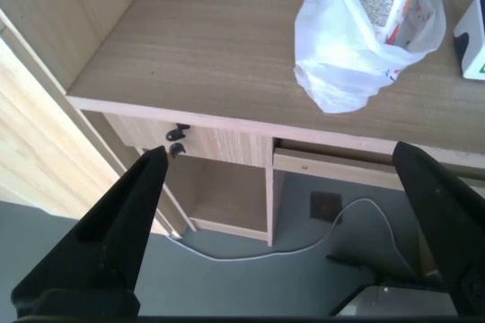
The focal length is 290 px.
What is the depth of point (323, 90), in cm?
37.3
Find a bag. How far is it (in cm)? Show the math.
Pixel: (348, 65)
Opposite edges: (295, 56), (424, 56)
Apparent size = 424 - 295 = 129 px
Real size: about 14.9 cm
Distance = focal length * real size / apparent size = 290 * 14.9 / 129 = 33.5 cm
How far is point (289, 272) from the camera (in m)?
1.00
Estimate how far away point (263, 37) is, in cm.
50.7
